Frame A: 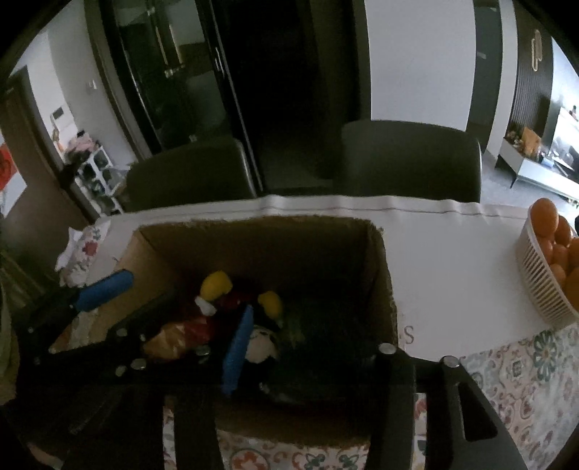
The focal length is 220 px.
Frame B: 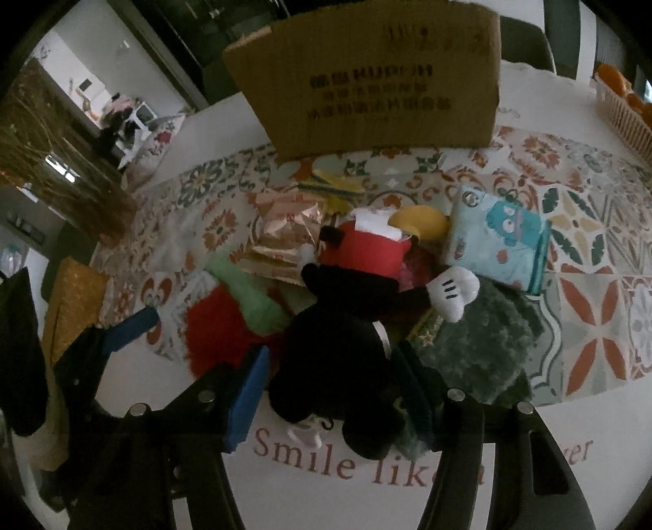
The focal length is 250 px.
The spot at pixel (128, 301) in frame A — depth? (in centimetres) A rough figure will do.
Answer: It's 17 cm away.
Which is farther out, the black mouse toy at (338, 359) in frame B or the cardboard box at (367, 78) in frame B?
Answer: The cardboard box, it's more distant.
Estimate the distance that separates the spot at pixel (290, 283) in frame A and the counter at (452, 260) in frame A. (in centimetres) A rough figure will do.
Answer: Estimated: 25 cm.
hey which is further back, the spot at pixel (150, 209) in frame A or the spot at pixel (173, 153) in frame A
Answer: It's the spot at pixel (150, 209) in frame A.
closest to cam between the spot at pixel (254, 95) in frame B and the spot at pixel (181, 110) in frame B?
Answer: The spot at pixel (254, 95) in frame B is closest.
